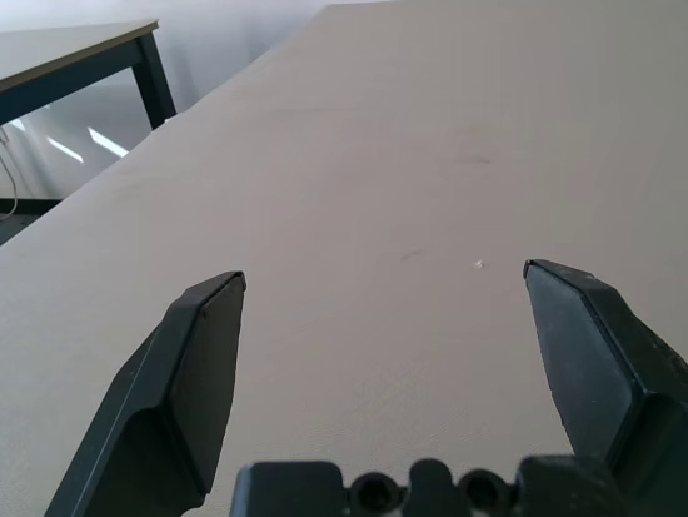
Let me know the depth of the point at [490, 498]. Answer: Approx. 2.4 in
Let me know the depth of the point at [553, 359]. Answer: Approx. 4.1 in
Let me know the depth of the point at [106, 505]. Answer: Approx. 2.6 in
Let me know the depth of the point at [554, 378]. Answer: Approx. 4.0 in
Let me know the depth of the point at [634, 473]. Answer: Approx. 3.1 in
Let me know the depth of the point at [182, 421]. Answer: Approx. 3.1 in
